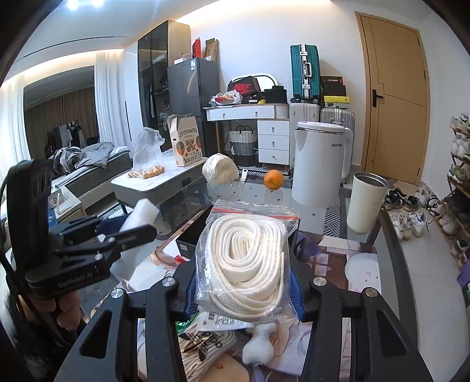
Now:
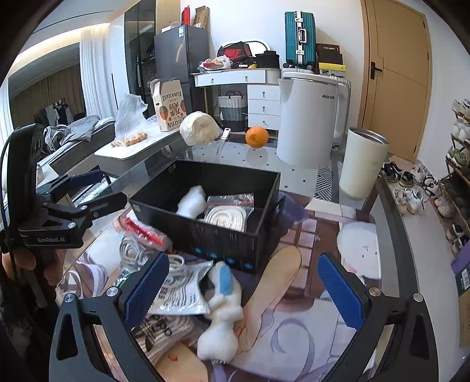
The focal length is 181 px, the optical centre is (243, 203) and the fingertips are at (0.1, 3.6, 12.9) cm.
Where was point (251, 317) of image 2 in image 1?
[281, 330]
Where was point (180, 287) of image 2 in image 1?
[226, 311]
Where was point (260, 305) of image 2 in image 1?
[288, 321]
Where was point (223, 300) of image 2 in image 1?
[261, 318]
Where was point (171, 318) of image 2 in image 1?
[220, 334]
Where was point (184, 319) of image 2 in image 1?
[231, 334]
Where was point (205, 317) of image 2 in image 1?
[247, 332]
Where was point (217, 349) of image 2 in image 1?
[259, 354]
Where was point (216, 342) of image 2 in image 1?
[257, 349]
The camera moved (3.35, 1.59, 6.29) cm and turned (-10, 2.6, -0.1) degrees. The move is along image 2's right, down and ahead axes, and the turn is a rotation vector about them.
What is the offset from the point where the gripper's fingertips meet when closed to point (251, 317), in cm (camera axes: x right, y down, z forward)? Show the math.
Same point in image 1: (281, 330)
Lens distortion: too large to triangulate
Depth ≈ 16.4 cm
Right of the camera ≈ 0.8 cm
Down from the camera ≈ 12.1 cm
From the fingertips = (right, down, depth) - fingertips = (0.8, 12.1, 16.4) - (0.1, 3.6, 12.9) = (0.7, 8.5, 3.5) cm
Between the fingers? no
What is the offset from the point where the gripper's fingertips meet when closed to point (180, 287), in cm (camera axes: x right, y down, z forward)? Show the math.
Same point in image 1: (226, 311)
Lens distortion: too large to triangulate
Depth ≈ 16.7 cm
Right of the camera ≈ -6.6 cm
Down from the camera ≈ 8.9 cm
From the fingertips = (right, down, depth) - fingertips = (-6.6, 8.9, 16.7) - (0.1, 3.6, 12.9) = (-6.7, 5.3, 3.8) cm
Between the fingers? no
